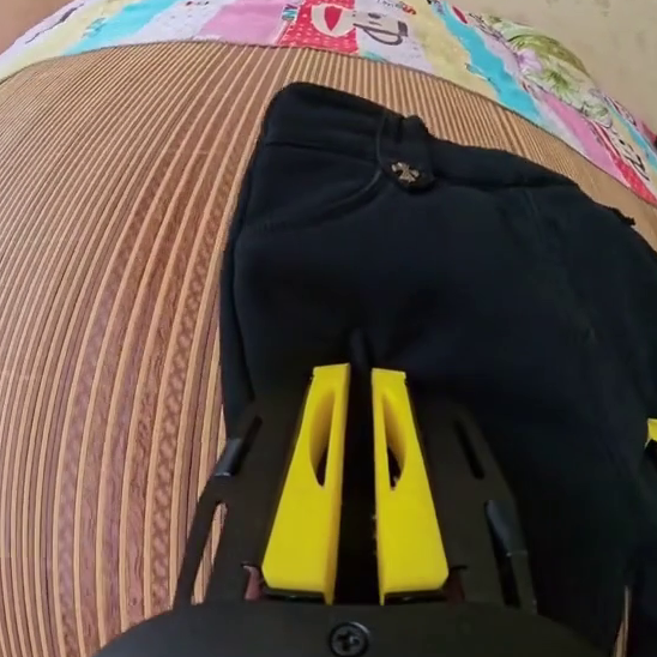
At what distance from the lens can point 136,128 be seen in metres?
0.228

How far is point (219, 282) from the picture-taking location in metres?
0.180

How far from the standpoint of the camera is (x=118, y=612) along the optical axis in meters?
0.106

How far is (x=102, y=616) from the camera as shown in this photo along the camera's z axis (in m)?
0.103

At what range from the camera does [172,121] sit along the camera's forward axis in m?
0.237

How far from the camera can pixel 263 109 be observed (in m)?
0.263

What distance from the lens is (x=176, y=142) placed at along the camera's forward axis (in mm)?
230

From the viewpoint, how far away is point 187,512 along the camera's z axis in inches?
5.16

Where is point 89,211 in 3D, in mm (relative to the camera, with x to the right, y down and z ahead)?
(-159, -82, 190)

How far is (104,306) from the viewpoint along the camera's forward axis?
0.551 ft
